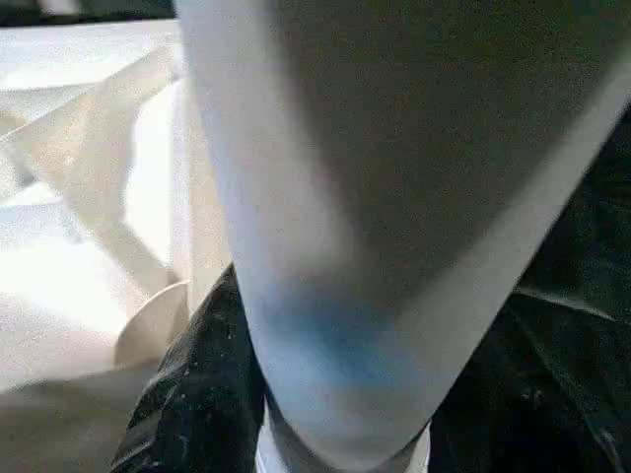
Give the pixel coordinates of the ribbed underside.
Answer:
[88, 197]

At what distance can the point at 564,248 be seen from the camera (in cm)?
26.5

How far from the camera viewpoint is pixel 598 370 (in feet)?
0.66

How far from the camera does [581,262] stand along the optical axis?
0.844 feet

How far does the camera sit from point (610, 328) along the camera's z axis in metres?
0.22

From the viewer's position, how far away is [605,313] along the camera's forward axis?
0.23 metres
